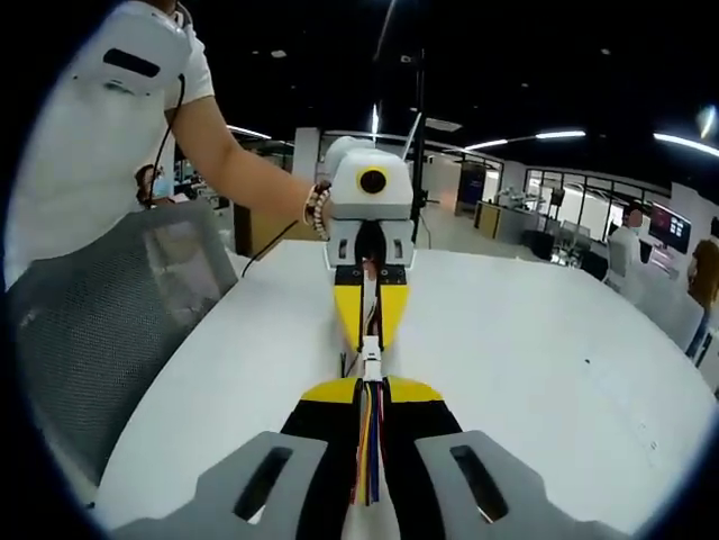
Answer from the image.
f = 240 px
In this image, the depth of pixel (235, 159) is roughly 12 in.
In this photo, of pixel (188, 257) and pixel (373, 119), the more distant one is pixel (373, 119).
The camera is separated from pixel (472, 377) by 9 in.
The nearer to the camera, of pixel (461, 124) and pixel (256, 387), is pixel (256, 387).
